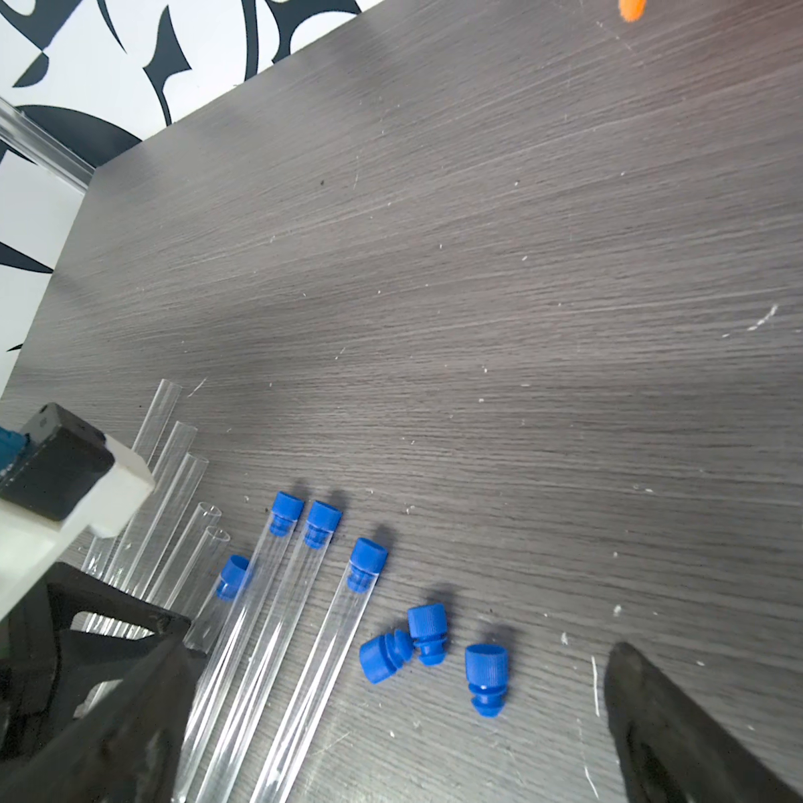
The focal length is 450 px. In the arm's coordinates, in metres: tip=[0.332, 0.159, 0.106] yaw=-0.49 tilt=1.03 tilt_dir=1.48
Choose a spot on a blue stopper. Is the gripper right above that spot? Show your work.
Blue stopper: at (484, 656)
Going straight down, the gripper lands at: (551, 650)
Gap right in the image ≈ -0.021 m
Gap up in the image ≈ -0.002 m
Image right, in the arm's axes = (cos(yaw), sin(yaw)) = (cos(-0.49), sin(-0.49)) = (0.882, -0.471)
Image up, in the arm's axes = (-sin(yaw), cos(yaw)) = (0.471, 0.882)
Move = gap right × image right + gap up × image up = -0.021 × (0.882, -0.471) + (-0.002) × (0.471, 0.882) = (-0.019, 0.008) m
Target = tip + move = (0.332, 0.159) + (-0.019, 0.008) = (0.313, 0.167) m
Distance to move = √((-0.019)² + 0.008²) = 0.021 m
Lined up (within 0.02 m)? 0.021 ≥ 0.02, so no
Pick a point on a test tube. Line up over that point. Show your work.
Test tube: at (369, 556)
Going straight down, the gripper lands at: (551, 650)
Gap right in the image ≈ -0.077 m
Gap up in the image ≈ 0.035 m
Image right, in the arm's axes = (cos(yaw), sin(yaw)) = (cos(-0.49), sin(-0.49)) = (0.882, -0.471)
Image up, in the arm's axes = (-sin(yaw), cos(yaw)) = (0.471, 0.882)
Move = gap right × image right + gap up × image up = -0.077 × (0.882, -0.471) + 0.035 × (0.471, 0.882) = (-0.051, 0.067) m
Target = tip + move = (0.332, 0.159) + (-0.051, 0.067) = (0.281, 0.226) m
Distance to move = √((-0.051)² + 0.067²) = 0.084 m
Lined up to begin with (within 0.02 m)? 0.084 ≥ 0.02, so no
